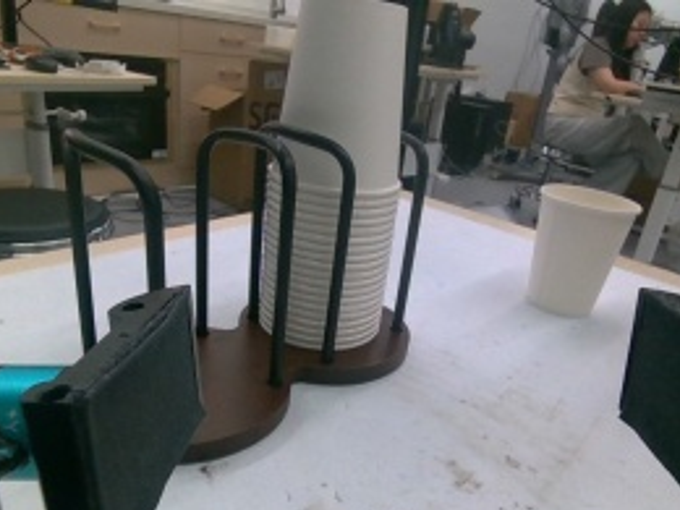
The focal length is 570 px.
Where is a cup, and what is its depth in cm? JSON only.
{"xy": [587, 215], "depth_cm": 41.2}
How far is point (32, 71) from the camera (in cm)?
138.1
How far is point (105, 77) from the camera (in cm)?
147.6
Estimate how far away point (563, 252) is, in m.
0.433
